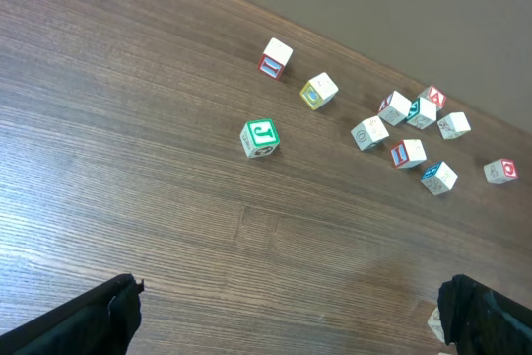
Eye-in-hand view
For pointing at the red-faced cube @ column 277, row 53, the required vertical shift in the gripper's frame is up.
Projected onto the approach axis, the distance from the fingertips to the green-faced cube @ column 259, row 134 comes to 9.8 in.
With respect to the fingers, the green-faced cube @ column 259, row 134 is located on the left.
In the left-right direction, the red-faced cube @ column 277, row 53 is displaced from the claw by 0.9 in left.
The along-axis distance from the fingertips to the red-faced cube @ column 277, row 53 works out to 13.3 in.
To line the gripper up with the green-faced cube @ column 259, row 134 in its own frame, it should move 1.5 in left and 1.4 in down.
